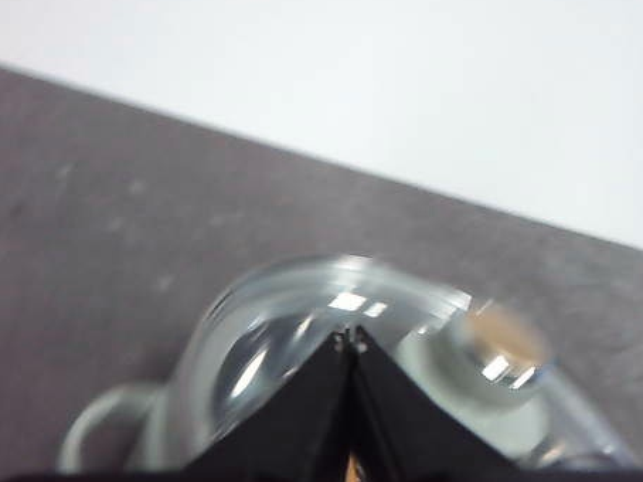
Find the depth of the lid at pixel (x=296, y=331). In centimetres, please. Number only. 34.9
The lid at pixel (x=296, y=331) to the spot at (x=482, y=145), how far? In centimetres, please. Number only. 67.2
Report the depth value at the spot at (x=550, y=298). In centimetres, please. Number only. 81.3
